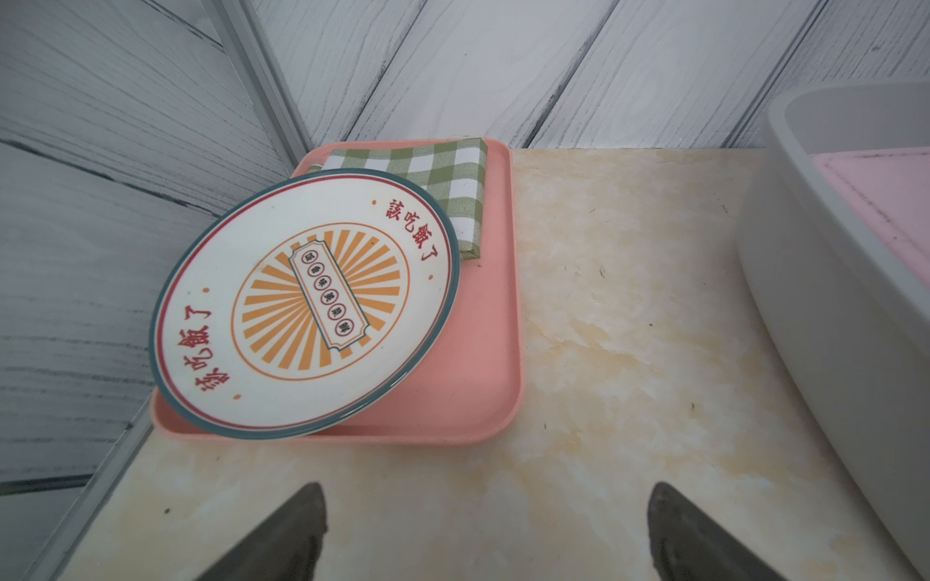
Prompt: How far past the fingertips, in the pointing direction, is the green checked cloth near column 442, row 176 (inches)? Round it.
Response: 10 inches

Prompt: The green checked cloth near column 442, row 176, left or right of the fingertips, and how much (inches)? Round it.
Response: left by 1 inch

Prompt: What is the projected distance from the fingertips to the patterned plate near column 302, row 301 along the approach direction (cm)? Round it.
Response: 14 centimeters

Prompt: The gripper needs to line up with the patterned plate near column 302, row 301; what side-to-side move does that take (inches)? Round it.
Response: left by 5 inches

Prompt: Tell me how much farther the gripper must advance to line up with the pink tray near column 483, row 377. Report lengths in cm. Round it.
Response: 10 centimeters

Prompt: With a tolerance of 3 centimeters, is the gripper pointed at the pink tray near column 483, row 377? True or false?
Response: false

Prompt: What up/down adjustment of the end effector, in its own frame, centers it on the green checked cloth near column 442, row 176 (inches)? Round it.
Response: up by 2 inches

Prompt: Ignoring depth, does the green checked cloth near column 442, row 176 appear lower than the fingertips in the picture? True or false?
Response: false

